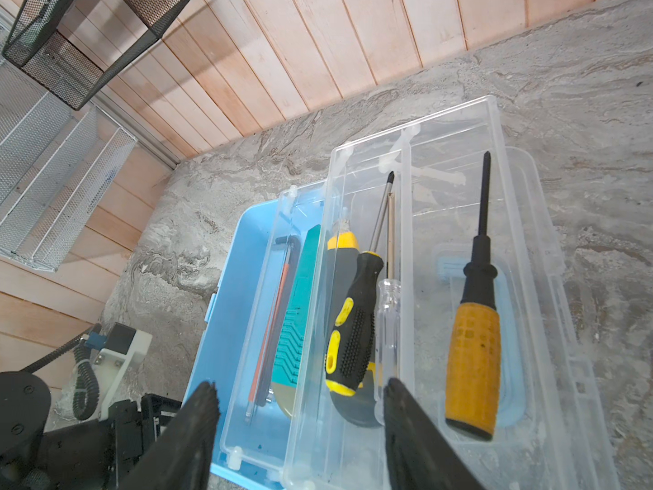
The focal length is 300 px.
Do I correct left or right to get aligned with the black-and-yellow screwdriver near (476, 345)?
right

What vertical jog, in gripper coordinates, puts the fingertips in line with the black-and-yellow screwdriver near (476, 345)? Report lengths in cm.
down: 2.5

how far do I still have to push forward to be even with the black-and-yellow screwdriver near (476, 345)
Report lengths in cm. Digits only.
4.1

